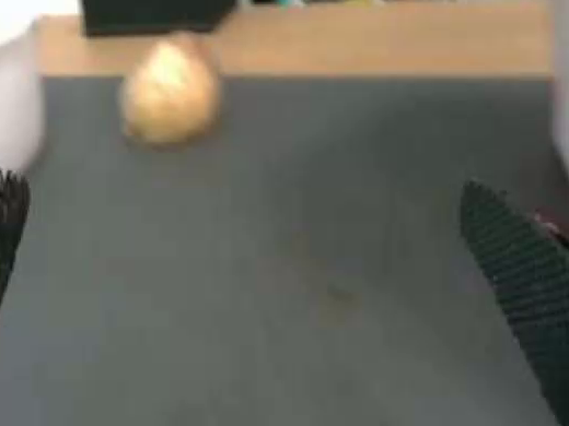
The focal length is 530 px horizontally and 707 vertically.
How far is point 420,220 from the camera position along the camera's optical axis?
1.115ft

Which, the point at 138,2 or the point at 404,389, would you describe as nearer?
the point at 404,389

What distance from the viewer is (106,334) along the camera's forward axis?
28.0cm

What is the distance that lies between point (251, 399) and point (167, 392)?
4.0 centimetres

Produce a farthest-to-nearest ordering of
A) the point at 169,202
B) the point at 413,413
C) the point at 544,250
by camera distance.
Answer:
the point at 169,202 → the point at 413,413 → the point at 544,250

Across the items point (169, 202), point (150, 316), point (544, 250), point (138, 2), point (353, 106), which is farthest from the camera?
point (138, 2)

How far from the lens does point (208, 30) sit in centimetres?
68.4

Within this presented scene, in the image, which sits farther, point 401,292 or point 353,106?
point 353,106

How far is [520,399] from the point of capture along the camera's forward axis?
24.3 cm

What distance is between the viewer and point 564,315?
9.9cm

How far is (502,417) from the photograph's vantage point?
0.778 feet

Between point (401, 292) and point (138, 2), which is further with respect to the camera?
point (138, 2)

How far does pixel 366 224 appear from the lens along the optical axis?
1.120 ft

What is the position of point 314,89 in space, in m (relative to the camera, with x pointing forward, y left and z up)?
(0.504, -0.026, 0.088)

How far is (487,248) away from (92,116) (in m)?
0.45

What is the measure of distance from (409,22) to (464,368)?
0.45 metres

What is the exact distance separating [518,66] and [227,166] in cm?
28.6

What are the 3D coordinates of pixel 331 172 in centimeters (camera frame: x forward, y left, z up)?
(38.8, -3.2, 2.2)

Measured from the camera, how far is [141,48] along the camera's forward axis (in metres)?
0.66

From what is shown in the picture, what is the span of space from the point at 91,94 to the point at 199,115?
0.572 ft

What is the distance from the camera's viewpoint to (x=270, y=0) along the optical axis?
933 millimetres

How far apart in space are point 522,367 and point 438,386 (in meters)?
0.04

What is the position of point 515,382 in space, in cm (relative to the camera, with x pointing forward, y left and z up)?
(25.0, -10.0, -5.6)
